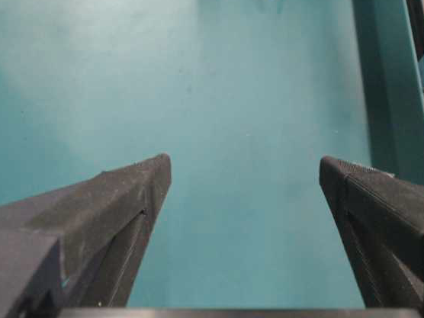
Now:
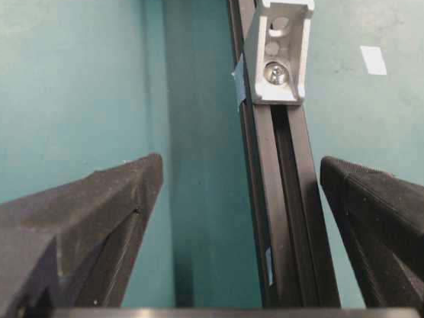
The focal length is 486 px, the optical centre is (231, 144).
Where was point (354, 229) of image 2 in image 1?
on the gripper
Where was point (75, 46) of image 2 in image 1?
[291, 48]
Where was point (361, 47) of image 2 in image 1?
out of view
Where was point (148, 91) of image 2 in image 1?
[347, 80]
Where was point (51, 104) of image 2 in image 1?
[280, 92]
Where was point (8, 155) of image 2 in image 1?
[256, 128]
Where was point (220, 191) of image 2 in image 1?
[407, 154]
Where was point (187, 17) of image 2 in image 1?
[372, 19]
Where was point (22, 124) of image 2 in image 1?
[262, 106]
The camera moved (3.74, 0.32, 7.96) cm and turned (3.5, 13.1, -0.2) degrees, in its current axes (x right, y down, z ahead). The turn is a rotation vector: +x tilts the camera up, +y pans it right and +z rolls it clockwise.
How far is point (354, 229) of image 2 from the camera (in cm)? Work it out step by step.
Same point in image 1: it moves with the camera, so can't triangulate
Depth ≈ 13.8 cm
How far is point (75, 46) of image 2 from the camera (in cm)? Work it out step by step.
Same point in image 1: (291, 48)
Lens distortion: small
Corrected for the turn = (291, 48) rotated by (-3.5, -13.1, 0.2) degrees = (180, 79)
Parallax in x = 180 − 75 = 105 px
Pixels from centre = 180 − 231 = -51 px
Depth = (focal length × move right − pixels from centre × move ahead) / parallax = (486 × 3.74 − (-51) × 7.96) / 105 = (1817.64 − (-405.96)) / 105 = 2223.6 / 105 = 21.2 cm
